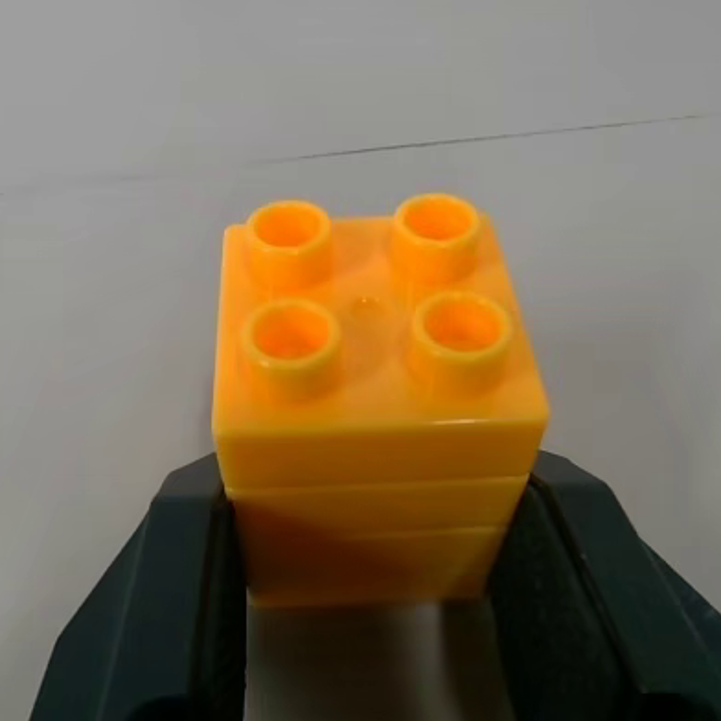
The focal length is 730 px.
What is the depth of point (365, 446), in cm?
6.9
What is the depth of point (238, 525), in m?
0.078
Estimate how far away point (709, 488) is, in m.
0.099
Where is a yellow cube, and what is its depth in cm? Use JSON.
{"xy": [379, 401], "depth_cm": 6.9}
